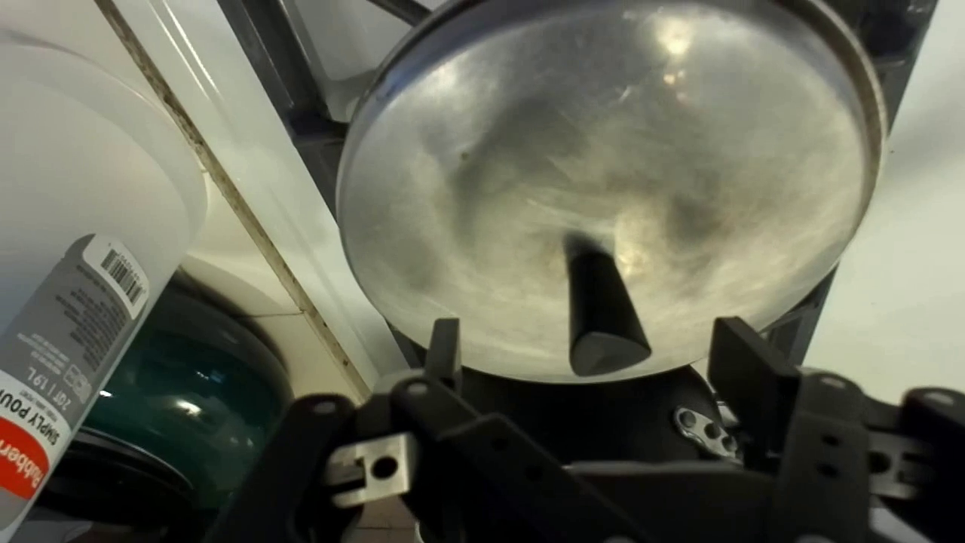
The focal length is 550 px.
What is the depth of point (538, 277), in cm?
16.9
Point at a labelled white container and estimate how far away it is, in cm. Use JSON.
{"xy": [90, 173], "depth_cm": 21.8}
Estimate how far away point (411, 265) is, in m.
0.173
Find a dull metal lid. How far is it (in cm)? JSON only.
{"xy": [513, 181], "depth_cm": 14.5}
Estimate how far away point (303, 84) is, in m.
0.249
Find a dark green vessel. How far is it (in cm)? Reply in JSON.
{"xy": [197, 399], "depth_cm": 31.7}
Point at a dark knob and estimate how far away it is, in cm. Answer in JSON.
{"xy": [603, 309], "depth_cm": 14.4}
